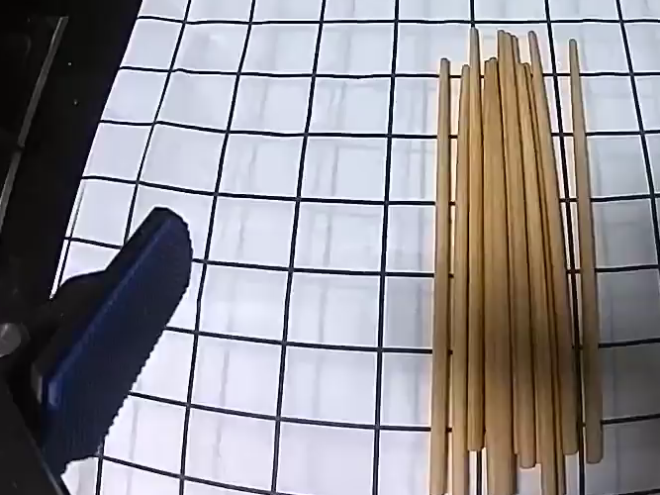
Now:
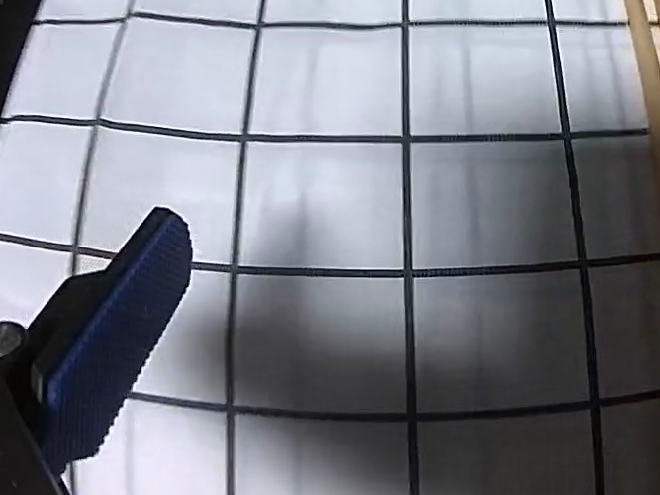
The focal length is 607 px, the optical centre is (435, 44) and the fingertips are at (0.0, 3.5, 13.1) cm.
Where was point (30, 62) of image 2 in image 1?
[97, 146]
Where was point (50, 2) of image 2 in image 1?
[108, 109]
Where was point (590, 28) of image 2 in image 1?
[413, 139]
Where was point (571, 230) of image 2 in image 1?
[379, 256]
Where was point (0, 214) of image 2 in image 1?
[82, 228]
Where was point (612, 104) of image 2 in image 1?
[417, 186]
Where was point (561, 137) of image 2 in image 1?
[382, 203]
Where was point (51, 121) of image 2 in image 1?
[110, 180]
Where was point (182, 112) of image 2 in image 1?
[183, 178]
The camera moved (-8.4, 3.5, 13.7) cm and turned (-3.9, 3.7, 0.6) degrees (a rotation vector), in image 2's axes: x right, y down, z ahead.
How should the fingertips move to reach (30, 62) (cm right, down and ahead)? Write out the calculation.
Same point in image 1: (97, 146)
Lens distortion: too large to triangulate
Estimated depth: about 17.3 cm
Right of the camera: about -13.8 cm
Down from the camera: about 0.6 cm
From the fingertips = (right, down, depth) - fingertips = (-13.8, 0.6, 17.3) - (0.0, 3.5, 13.1) = (-13.8, -2.9, 4.2) cm
Would the fingertips close on that exact spot? no
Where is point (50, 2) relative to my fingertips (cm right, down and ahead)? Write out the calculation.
Same point in image 1: (108, 109)
Lens distortion: too large to triangulate
Estimated depth: about 18.7 cm
Right of the camera: about -13.9 cm
Down from the camera: about -1.5 cm
From the fingertips = (right, down, depth) - fingertips = (-13.9, -1.5, 18.7) - (0.0, 3.5, 13.1) = (-13.9, -5.0, 5.6) cm
Would the fingertips close on that exact spot? no
